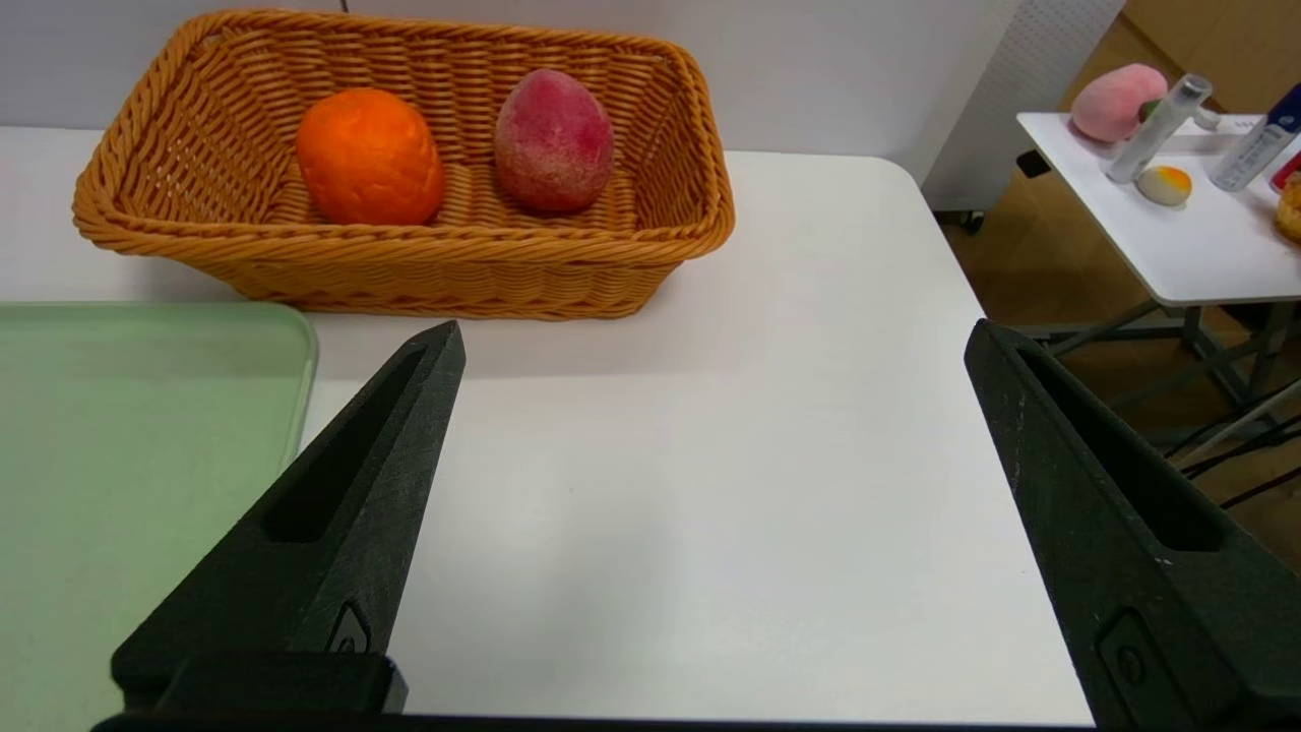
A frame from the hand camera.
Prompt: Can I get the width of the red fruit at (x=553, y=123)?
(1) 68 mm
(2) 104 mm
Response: (1) 68 mm

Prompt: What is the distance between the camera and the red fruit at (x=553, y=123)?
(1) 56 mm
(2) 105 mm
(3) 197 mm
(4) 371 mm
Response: (4) 371 mm

